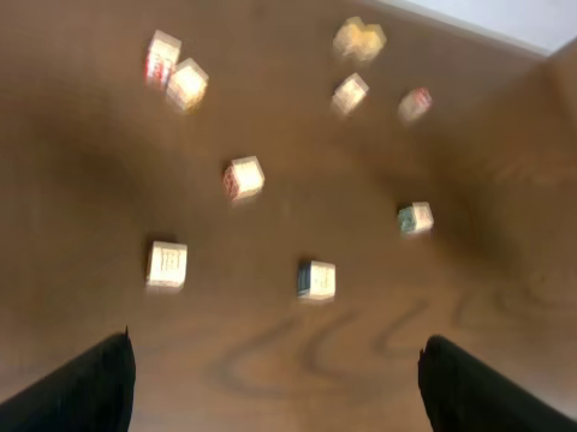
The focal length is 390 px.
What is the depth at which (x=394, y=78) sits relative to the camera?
2.168ft

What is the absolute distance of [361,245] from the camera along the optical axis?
19.63 inches

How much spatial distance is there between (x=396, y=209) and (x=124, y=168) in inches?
14.02

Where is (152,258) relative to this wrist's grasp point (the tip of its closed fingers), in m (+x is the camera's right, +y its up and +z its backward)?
(-0.120, -0.005, -0.254)

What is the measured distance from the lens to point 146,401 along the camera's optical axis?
33.0 cm

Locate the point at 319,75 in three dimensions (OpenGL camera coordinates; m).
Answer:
(0.045, 0.209, -0.579)

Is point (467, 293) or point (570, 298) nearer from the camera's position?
point (467, 293)

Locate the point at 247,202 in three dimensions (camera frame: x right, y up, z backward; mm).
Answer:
(-48, 16, -446)

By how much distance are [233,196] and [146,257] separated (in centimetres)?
11.7

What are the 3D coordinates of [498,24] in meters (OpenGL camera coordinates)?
(0.449, 0.412, -0.844)

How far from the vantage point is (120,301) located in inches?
13.73

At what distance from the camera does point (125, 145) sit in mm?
405

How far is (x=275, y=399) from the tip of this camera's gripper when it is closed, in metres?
0.321

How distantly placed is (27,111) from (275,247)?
0.287 m

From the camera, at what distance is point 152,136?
42.2 centimetres

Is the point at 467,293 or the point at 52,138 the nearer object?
the point at 52,138

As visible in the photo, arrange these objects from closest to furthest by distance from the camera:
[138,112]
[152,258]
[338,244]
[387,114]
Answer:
[152,258]
[138,112]
[338,244]
[387,114]

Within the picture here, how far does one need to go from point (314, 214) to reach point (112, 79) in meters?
0.277

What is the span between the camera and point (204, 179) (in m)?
0.433

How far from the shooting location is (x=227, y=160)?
45.5 centimetres

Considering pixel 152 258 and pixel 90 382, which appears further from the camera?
pixel 152 258

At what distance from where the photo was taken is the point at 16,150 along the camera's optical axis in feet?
1.163

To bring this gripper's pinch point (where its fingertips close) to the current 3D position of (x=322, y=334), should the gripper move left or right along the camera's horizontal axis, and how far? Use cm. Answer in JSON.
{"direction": "right", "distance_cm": 4.1}

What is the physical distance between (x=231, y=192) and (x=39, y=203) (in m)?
0.187

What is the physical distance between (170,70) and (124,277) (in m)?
0.244

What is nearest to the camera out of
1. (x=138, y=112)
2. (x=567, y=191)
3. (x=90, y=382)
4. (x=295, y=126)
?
(x=90, y=382)

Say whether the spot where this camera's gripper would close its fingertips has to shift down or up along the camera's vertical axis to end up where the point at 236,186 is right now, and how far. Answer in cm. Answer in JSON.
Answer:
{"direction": "up", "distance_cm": 6.6}
